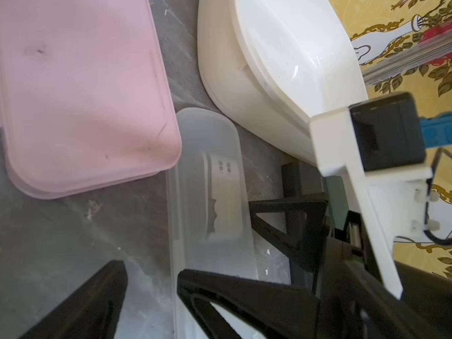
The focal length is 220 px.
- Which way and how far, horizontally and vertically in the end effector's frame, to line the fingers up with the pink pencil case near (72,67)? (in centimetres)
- The in-plane displacement from the gripper axis to the pink pencil case near (72,67) amounts to 8.8 cm to the left and 6.8 cm up.
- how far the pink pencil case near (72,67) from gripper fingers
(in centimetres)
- Around 13.2 cm to the pink pencil case near (72,67).
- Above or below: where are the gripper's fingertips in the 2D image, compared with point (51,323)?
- The gripper's fingertips appear above point (51,323) in the 2D image.
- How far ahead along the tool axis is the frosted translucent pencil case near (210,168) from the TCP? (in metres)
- 0.116 m from the fingertips.
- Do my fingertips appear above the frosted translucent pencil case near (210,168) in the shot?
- No.
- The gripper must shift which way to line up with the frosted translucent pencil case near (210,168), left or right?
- Left, judging by the image.
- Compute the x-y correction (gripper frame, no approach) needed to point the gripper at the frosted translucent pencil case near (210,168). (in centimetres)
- To line the gripper up with the frosted translucent pencil case near (210,168) in its own frame, it should move 1.6 cm to the left and 2.3 cm down.
